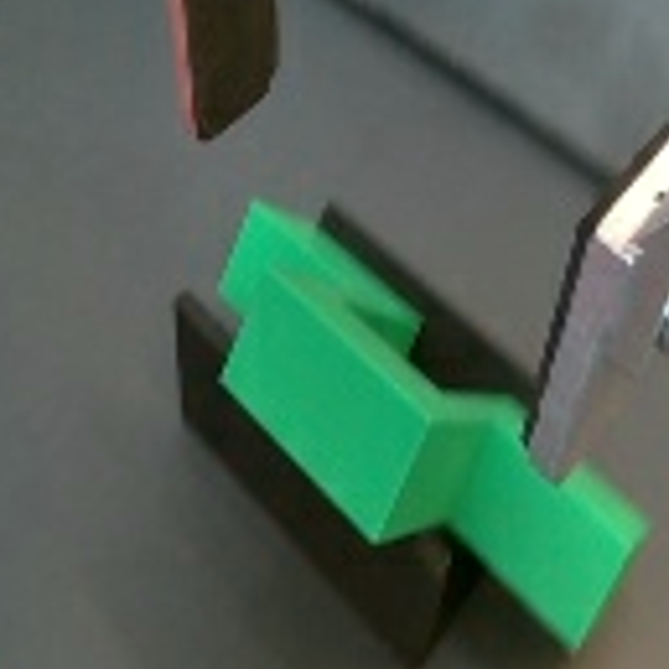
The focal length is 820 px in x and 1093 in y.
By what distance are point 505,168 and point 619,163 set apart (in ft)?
0.189

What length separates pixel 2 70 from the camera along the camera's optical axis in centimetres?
43.8

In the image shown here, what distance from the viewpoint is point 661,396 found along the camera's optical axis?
0.351 metres

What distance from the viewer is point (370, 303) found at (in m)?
0.288

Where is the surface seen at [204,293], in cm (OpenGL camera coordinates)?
(-5.7, 1.3, -36.1)

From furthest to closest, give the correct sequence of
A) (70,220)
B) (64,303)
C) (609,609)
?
(70,220)
(64,303)
(609,609)

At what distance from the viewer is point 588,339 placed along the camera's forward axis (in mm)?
112

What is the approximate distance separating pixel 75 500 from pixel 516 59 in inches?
11.65

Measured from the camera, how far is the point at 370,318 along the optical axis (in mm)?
282

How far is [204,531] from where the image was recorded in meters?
0.295

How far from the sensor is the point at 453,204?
1.343 ft

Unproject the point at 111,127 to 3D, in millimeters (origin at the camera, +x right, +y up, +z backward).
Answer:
(-114, 79, -419)

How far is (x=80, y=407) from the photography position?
321 millimetres

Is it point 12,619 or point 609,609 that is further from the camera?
point 609,609

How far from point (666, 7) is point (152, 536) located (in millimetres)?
319

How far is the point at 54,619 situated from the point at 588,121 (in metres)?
0.320

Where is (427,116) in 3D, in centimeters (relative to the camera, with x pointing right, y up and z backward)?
(5.1, 8.8, -44.8)

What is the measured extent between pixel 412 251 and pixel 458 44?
0.422 feet

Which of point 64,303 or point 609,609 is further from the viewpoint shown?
point 64,303

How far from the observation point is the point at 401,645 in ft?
0.883

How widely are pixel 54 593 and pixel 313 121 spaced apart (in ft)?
0.779

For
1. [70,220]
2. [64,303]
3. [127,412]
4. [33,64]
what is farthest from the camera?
[33,64]

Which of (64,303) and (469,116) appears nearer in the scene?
(64,303)
